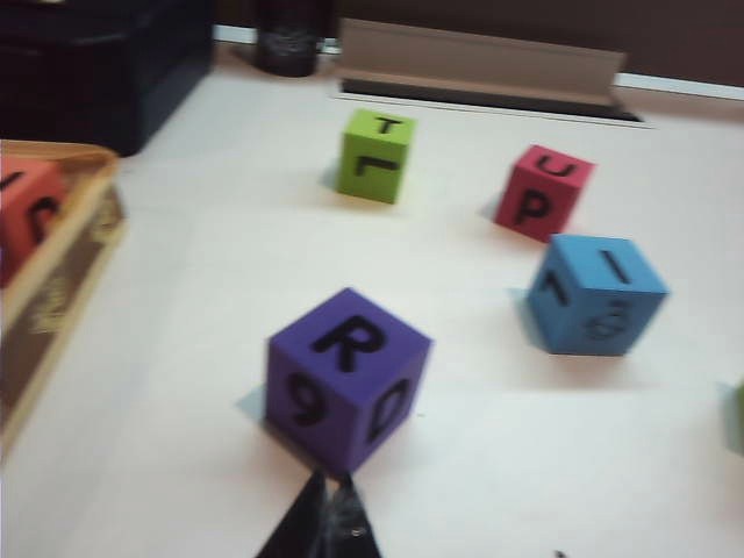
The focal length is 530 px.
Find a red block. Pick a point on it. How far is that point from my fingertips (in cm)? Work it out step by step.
Where the fingertips would meet: at (330, 491), depth: about 9.5 cm
Red block: at (546, 180), depth: about 37.4 cm
Ahead = object depth - fingertip depth = 37.4 - 9.5 = 27.9 cm
Right of the fingertips: about 12.6 cm
Down from the fingertips: about -10.8 cm
Total distance = sqrt(ahead^2 + right^2 + down^2) = sqrt(27.9^2 + 12.6^2 + (-10.8)^2) = 32.5 cm
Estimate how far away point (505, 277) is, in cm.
35.7
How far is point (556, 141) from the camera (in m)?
0.564
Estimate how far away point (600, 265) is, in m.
0.291
